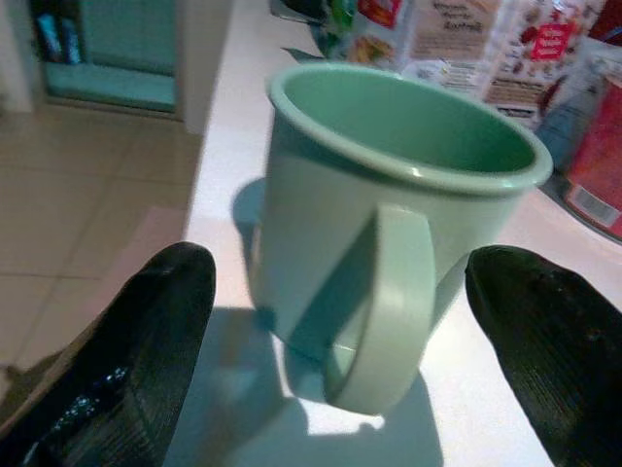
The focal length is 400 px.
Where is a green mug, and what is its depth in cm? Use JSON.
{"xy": [396, 175], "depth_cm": 8.5}
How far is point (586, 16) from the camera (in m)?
0.229
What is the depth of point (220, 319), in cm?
14.1
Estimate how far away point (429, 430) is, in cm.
11.9
